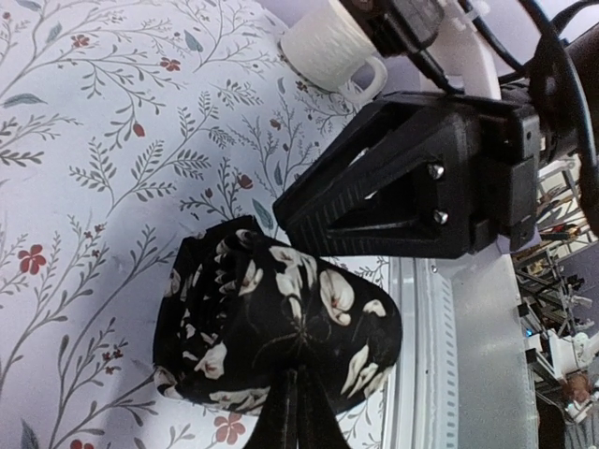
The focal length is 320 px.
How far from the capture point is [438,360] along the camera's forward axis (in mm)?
275

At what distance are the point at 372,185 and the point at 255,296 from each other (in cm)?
6.3

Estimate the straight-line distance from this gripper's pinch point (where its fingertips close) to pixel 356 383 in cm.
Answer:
2.1

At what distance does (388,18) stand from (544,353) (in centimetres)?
91.8

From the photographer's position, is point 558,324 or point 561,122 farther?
point 558,324

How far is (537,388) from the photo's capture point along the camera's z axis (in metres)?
0.602

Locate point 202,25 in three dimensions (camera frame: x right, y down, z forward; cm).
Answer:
(-9.5, -19.7, 27.3)

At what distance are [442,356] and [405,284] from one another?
0.088 m

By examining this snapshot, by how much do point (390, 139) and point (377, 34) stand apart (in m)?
0.046

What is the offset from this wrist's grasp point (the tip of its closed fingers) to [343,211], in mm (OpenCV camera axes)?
(18, -55, 31)

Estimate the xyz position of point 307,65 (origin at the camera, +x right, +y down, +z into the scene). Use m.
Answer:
(0.012, -0.178, 0.340)

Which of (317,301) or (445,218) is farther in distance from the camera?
(445,218)

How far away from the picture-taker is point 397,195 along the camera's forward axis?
14.8 cm

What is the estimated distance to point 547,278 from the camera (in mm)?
2331

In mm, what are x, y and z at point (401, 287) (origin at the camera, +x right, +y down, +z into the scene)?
(99, 64, 287)

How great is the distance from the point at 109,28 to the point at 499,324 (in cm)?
64.7

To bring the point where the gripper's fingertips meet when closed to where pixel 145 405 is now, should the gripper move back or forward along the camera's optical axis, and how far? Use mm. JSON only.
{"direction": "forward", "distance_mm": 21}

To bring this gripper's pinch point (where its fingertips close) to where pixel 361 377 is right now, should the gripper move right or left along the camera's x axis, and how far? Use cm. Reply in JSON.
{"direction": "right", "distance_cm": 2.2}

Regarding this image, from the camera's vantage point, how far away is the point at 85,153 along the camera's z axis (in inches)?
5.76

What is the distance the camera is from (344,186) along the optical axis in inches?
4.76

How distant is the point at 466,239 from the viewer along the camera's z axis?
0.129m

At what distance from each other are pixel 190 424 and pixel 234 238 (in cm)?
9.5

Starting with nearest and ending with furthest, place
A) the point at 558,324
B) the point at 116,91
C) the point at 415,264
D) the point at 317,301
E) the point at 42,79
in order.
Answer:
the point at 317,301, the point at 42,79, the point at 116,91, the point at 415,264, the point at 558,324

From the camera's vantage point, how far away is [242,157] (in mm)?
226

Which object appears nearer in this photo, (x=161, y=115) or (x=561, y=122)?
(x=561, y=122)

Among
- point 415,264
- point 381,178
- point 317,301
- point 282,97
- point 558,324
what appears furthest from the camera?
point 558,324

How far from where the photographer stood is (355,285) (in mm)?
108
